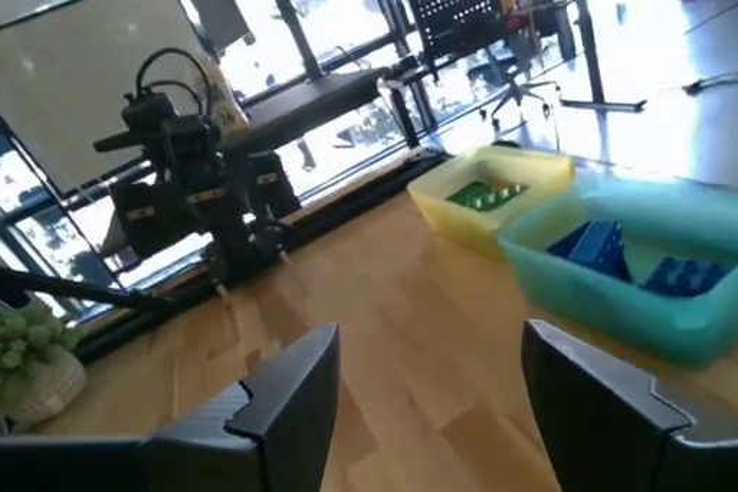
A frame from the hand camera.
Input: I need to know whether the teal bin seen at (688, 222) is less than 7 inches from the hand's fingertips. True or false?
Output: false
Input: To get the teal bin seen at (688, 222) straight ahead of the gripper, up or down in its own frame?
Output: down
